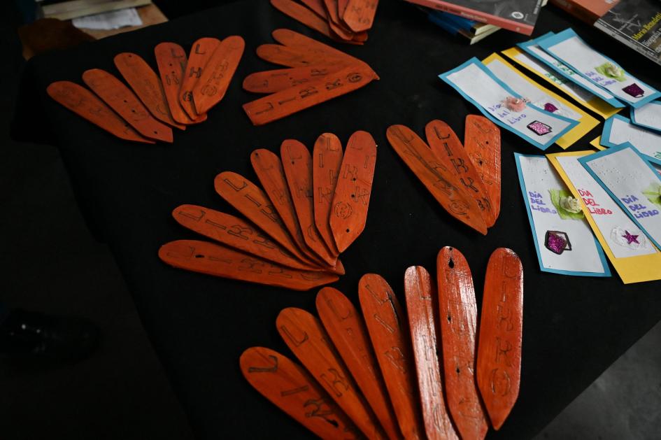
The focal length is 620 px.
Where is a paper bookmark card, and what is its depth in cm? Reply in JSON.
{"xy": [507, 105], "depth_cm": 73.9}
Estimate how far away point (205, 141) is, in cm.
68.7
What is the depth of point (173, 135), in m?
0.69
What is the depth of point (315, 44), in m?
0.79
